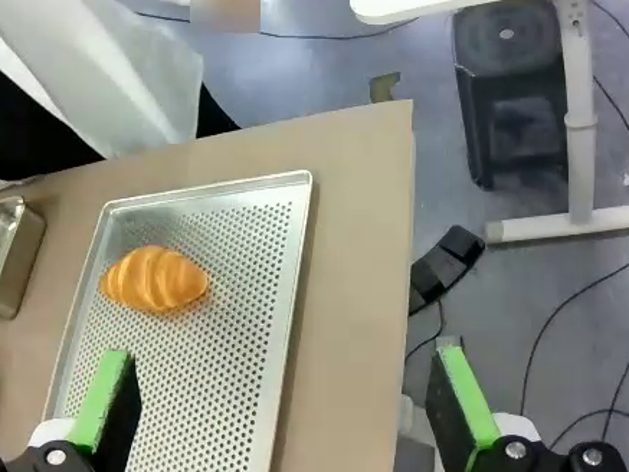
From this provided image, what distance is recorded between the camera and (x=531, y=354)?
1168 mm

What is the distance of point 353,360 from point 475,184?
1121 millimetres

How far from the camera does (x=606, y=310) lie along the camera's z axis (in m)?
1.128

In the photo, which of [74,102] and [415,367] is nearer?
[74,102]

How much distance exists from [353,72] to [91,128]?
4.291 ft

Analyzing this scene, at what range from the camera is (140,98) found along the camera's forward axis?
719 millimetres

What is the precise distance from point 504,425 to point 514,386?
3.879ft

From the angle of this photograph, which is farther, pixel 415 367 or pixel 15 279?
pixel 415 367

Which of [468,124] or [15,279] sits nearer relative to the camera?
[15,279]

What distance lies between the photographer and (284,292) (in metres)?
0.480

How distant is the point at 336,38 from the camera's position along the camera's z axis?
1.967 metres

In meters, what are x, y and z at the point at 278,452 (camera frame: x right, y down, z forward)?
(-0.028, 0.183, 0.415)

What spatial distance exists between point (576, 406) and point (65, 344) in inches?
42.17

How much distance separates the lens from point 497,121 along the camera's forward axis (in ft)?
3.850

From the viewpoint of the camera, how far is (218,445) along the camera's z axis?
440 mm

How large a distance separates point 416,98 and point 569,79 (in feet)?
2.954

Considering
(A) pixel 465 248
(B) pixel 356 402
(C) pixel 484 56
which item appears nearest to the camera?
(B) pixel 356 402

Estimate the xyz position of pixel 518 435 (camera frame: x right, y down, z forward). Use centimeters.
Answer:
(4.3, 4.2, 9.8)

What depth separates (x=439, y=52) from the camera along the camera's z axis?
1.723 m

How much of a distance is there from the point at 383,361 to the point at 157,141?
54.1 centimetres

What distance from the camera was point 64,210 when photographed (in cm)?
70.4

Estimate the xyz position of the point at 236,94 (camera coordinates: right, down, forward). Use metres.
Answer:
(-0.315, -0.580, 2.061)

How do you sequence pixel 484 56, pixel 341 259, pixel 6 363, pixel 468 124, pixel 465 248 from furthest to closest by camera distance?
1. pixel 465 248
2. pixel 468 124
3. pixel 484 56
4. pixel 6 363
5. pixel 341 259
